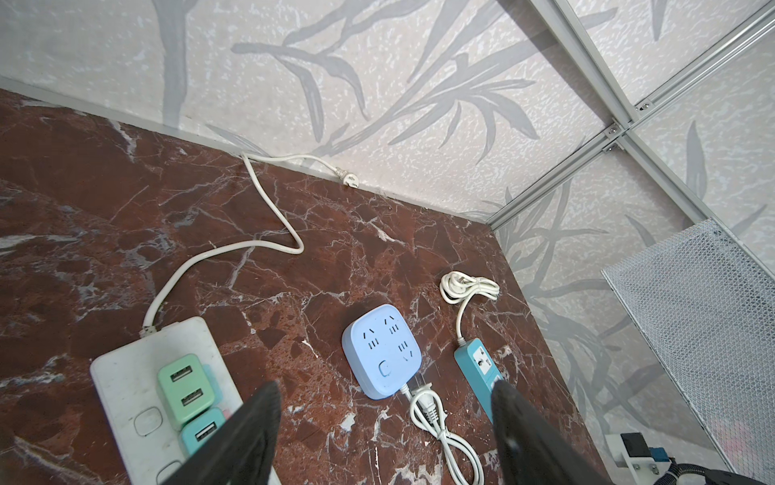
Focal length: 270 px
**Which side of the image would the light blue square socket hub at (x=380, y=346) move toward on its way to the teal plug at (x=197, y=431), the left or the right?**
left

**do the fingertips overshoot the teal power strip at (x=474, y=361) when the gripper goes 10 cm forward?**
No

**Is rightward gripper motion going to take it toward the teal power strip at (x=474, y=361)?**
Yes

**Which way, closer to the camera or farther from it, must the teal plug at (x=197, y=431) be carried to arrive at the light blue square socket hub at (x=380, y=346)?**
farther

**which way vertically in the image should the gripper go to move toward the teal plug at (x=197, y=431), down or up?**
down

